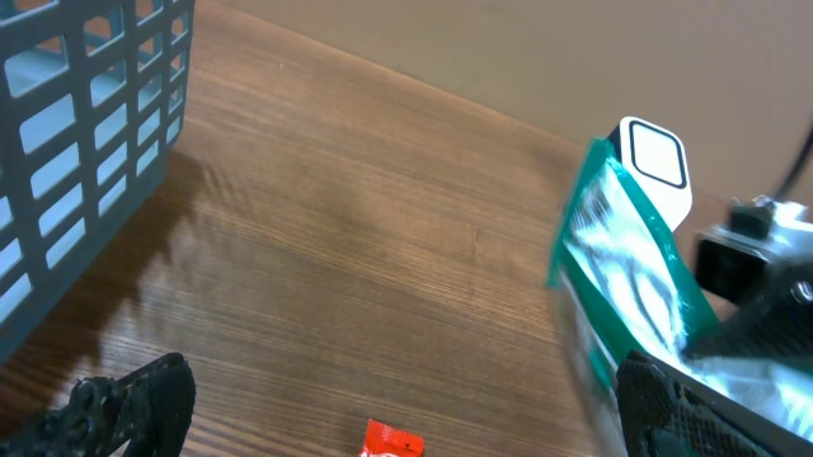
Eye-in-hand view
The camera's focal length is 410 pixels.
(1) Determine the displacement, expressed in the gripper frame, that brings the fingertips to the basket at column 94, row 52. Report lengths in centimetres. Answer in JSON. Use signs: + is left and down and forward.
Solution: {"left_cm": 12, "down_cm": -6, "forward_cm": 10}
